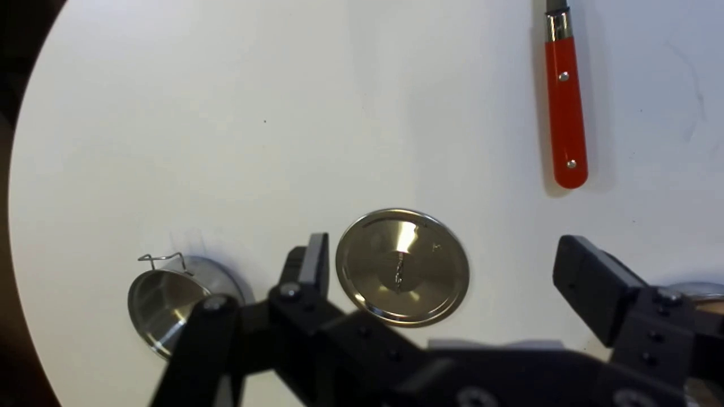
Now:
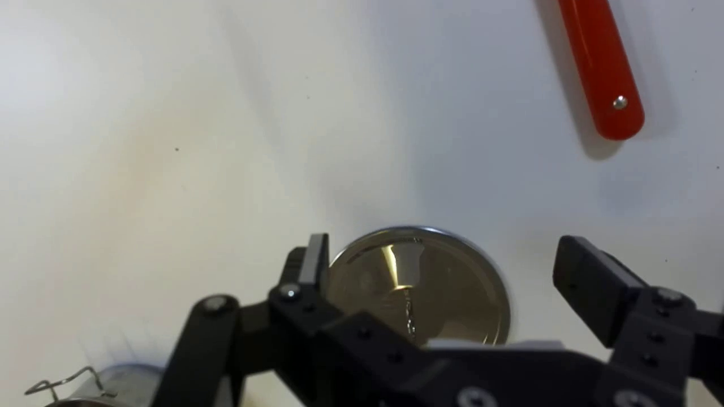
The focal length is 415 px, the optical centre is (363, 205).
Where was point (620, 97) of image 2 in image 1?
[572, 160]
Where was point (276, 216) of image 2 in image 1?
[322, 182]
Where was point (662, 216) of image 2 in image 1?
hidden
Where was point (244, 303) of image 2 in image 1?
[287, 234]
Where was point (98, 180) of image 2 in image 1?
[205, 127]
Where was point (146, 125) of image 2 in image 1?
[245, 98]
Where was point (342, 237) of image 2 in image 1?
[364, 207]
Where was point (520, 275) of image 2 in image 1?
[481, 262]
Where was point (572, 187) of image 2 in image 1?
[531, 211]
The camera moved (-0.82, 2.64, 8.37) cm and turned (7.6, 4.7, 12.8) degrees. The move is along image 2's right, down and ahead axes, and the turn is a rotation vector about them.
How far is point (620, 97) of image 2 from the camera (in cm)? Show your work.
In image 1: (572, 160)
Lens distortion: small
Without the rotation = (572, 160) rotated by (-7.6, -4.7, -12.8) degrees = (521, 176)
Parallax in x = 521 - 620 = -99 px
Pixels from centre = 521 - 363 = 158 px
Depth = (focal length * move right - pixels from centre * move ahead) / parallax = (415 * (-0.82) - 158 * 8.37) / (-99) = (-340.3 - 1322.46) / (-99) = -1662.76 / (-99) = 16.8 cm
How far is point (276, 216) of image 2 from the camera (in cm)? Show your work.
In image 1: (322, 182)
Lens distortion: small
Without the rotation = (322, 182) rotated by (-7.6, -4.7, -12.8) degrees = (289, 250)
Parallax in y = 250 - 216 = 34 px
Pixels from centre = 250 - 205 = 45 px
Depth = (focal length * move down - pixels from centre * move ahead) / parallax = (415 * 2.64 - 45 * 8.37) / 34 = (1095.6 - 376.65) / 34 = 718.95 / 34 = 21.1 cm
